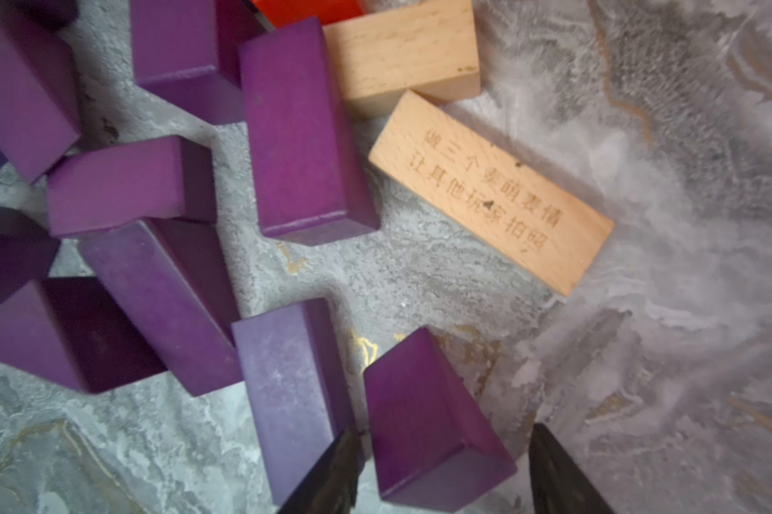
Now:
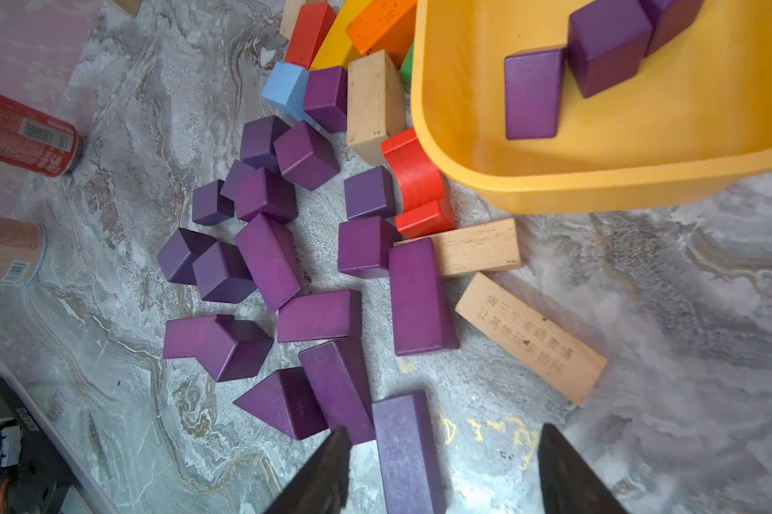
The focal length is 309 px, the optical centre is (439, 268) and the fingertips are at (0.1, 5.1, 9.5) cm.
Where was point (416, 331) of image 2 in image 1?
[295, 189]
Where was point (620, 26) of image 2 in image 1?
out of view
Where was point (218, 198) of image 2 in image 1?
out of view
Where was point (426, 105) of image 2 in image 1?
out of view
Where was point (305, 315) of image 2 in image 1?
[99, 186]
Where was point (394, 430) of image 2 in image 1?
[273, 360]
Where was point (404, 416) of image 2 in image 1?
[289, 339]
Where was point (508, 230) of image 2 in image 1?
[461, 12]
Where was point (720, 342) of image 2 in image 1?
[760, 195]
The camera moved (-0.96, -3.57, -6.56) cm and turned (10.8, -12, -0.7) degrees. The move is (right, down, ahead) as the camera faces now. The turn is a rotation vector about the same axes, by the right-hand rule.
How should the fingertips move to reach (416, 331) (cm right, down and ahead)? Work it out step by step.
Match in image 1: (295, 189)
Lens distortion: small, but non-square pixels can throw off triangulation
Estimated depth ≈ 16.7 cm
Right of the camera ≈ -1.2 cm
Down from the camera ≈ 3.2 cm
Offset = (right, down, depth) − fingertips = (-1.2, 3.2, 16.7) − (0.1, 5.1, 9.5) = (-1.3, -1.9, 7.2) cm
Between the fingers? no
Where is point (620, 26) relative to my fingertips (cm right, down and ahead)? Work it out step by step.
Match in image 1: out of view, so can't triangulate
Estimated depth ≈ 14.9 cm
Right of the camera ≈ 8.8 cm
Down from the camera ≈ -10.9 cm
Offset = (right, down, depth) − fingertips = (8.8, -10.9, 14.9) − (0.1, 5.1, 9.5) = (8.7, -16.0, 5.4) cm
Between the fingers? no
